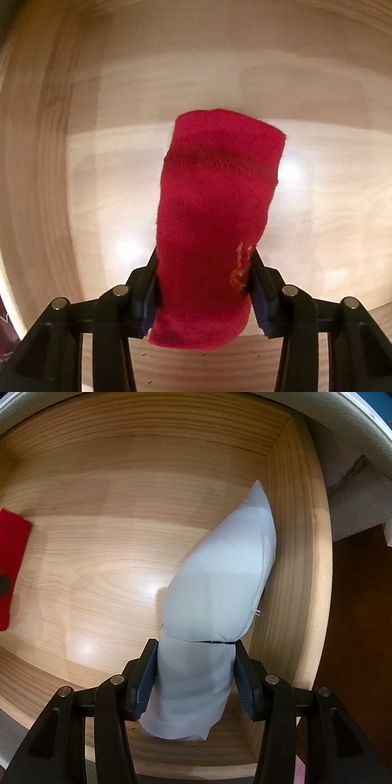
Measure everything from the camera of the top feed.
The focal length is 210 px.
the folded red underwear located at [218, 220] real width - 48 mm
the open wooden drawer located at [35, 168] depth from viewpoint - 102 mm
